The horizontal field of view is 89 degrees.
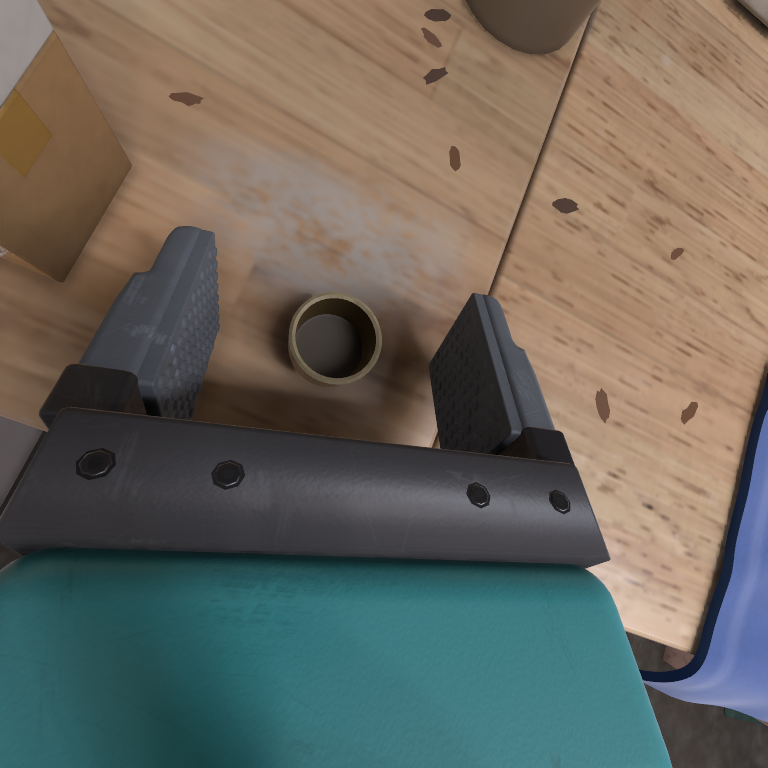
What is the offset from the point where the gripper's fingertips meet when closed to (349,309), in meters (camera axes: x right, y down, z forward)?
(0.002, -0.002, 0.010)

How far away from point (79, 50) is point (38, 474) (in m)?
0.163

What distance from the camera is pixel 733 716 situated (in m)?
1.296

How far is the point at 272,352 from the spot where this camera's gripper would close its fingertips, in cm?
3.4

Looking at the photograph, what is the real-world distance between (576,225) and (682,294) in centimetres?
7.1

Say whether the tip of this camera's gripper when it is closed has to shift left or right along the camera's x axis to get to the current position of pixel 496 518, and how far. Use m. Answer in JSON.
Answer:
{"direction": "right", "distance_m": 0.034}

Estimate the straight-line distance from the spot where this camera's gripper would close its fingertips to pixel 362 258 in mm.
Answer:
39

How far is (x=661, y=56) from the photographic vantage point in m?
0.211

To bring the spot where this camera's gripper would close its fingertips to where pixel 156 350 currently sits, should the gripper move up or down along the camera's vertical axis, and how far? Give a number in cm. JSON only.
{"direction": "down", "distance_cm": 1.8}

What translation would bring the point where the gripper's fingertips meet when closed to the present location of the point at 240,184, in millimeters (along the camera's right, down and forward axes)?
(-40, -50, 17)

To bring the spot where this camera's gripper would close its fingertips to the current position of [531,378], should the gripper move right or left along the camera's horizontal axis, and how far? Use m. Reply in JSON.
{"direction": "right", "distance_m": 0.054}

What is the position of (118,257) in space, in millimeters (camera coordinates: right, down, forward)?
(-91, -43, 133)

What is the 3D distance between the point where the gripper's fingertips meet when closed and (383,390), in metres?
0.040

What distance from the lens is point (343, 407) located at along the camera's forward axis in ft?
0.491

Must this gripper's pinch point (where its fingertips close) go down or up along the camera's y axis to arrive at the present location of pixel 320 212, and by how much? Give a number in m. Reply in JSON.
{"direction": "up", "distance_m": 0.043}

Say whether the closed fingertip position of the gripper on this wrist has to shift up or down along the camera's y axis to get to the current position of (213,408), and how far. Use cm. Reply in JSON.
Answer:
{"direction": "down", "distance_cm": 3.3}

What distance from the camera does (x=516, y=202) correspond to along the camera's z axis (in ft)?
0.586

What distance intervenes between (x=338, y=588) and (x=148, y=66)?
185 millimetres

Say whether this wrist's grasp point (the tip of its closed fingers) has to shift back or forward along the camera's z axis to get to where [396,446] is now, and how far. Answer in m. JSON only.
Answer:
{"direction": "back", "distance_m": 0.056}

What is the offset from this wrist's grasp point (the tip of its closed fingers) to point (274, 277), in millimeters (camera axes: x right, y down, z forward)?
(-27, -16, 18)
